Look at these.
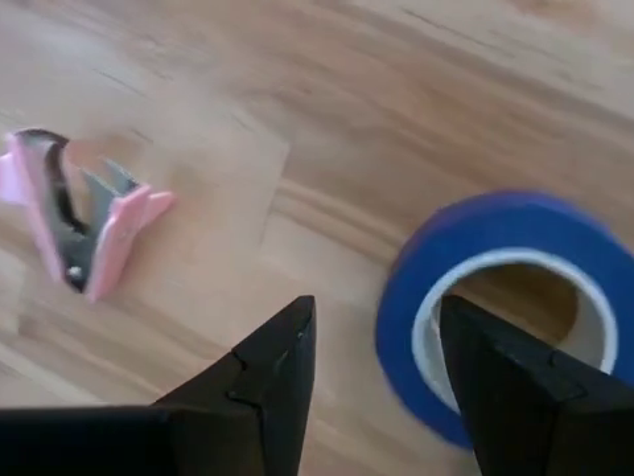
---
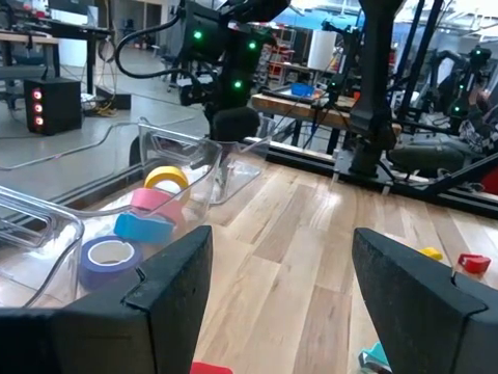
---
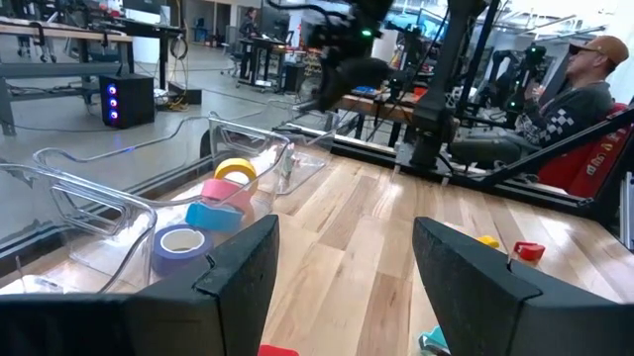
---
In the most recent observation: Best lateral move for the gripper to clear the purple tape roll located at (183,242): right.
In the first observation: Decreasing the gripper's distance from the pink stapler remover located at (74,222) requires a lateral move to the left.
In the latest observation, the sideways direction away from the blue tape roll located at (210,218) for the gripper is right.
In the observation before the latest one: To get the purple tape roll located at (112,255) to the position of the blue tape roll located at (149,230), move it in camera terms 2.7 cm right, 2.1 cm up and 3.3 cm forward.
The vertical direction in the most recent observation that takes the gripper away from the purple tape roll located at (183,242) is up.
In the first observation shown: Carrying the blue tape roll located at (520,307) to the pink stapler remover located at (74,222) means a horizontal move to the left in the frame.
